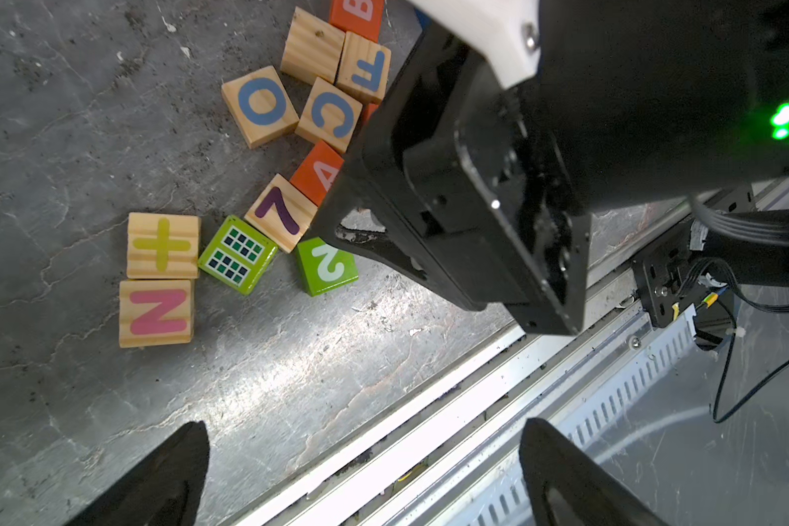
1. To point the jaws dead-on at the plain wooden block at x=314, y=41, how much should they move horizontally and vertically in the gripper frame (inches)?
left by 1, up by 4
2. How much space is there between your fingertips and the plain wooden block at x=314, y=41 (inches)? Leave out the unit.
7
